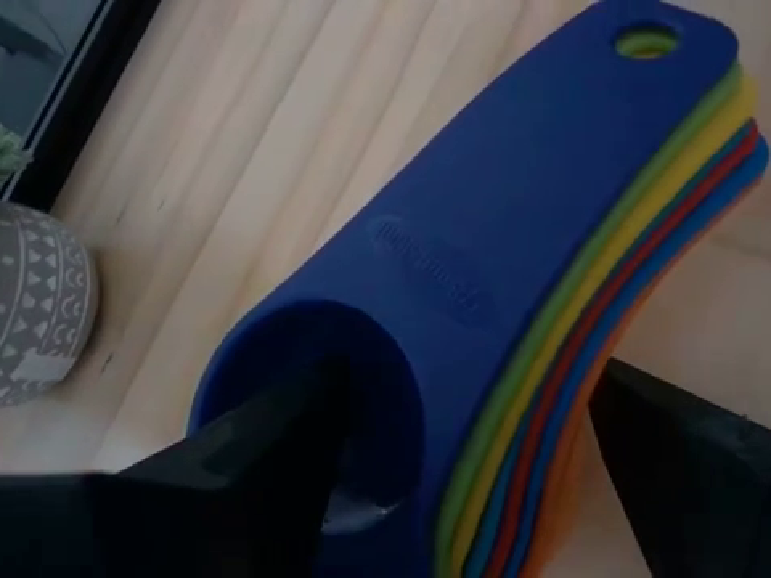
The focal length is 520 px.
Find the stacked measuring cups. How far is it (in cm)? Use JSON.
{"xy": [524, 321], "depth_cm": 7.7}
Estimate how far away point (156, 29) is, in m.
0.28
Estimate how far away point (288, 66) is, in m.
0.23
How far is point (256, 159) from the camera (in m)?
0.22
